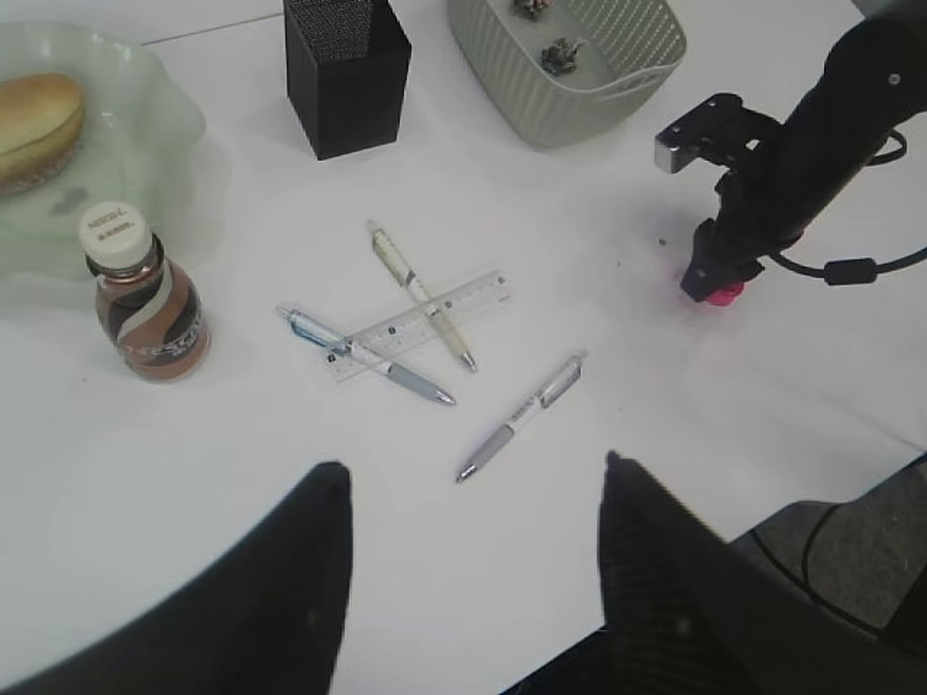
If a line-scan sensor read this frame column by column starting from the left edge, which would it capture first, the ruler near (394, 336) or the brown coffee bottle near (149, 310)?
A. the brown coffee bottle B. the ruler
A
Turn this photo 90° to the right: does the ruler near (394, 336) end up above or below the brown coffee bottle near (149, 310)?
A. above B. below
B
